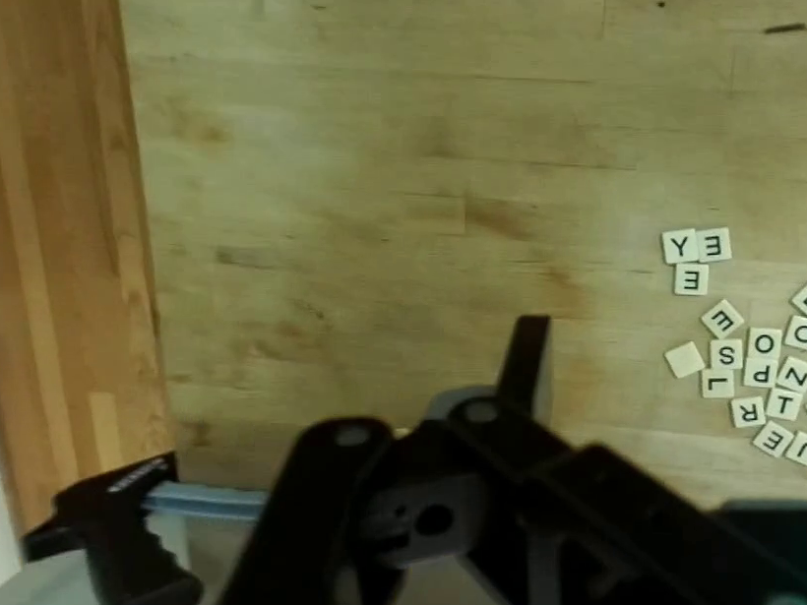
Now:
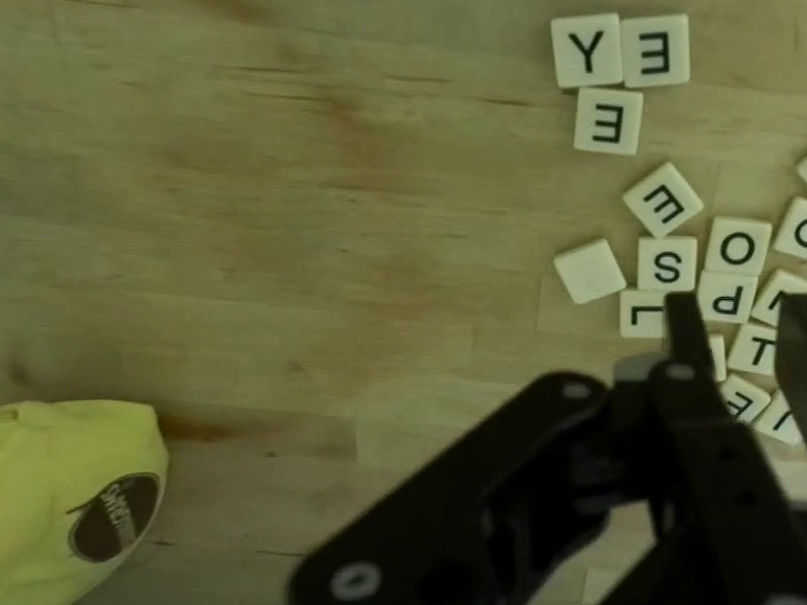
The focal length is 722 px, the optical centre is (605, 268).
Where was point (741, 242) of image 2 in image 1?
[766, 340]
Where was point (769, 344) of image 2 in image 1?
[788, 400]
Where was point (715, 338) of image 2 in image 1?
[757, 397]
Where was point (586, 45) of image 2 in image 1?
[679, 243]
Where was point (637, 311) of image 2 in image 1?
[711, 381]
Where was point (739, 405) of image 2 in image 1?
[775, 440]
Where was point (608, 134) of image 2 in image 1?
[692, 285]
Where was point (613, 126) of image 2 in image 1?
[694, 281]
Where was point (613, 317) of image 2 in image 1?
[698, 385]
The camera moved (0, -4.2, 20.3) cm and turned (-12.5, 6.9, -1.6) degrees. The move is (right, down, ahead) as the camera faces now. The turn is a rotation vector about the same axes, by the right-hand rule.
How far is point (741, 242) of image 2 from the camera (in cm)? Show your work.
Match in image 1: (766, 340)
Lens distortion: small
Without the rotation = (766, 340) rotated by (12.5, -6.9, 1.6) degrees = (677, 185)
Parallax in x = 677 - 741 = -64 px
Pixels from centre = 677 - 605 = 72 px
Depth = (focal length · move right - pixels from centre · move ahead) / parallax = (722 · 0 - 72 · 20.3) / (-64) = (0 - 1461.6) / (-64) = -1461.6 / (-64) = 22.8 cm
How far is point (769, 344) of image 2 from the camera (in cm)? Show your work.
Match in image 1: (788, 400)
Lens distortion: small
Without the rotation = (788, 400) rotated by (12.5, -6.9, 1.6) degrees = (694, 243)
Parallax in y = 243 - 344 = -101 px
Pixels from centre = 243 - 268 = -25 px
Depth = (focal length · move down - pixels from centre · move ahead) / parallax = (722 · (-4.2) - (-25) · 20.3) / (-101) = (-3032.4 - (-507.5)) / (-101) = -2524.9 / (-101) = 25.0 cm
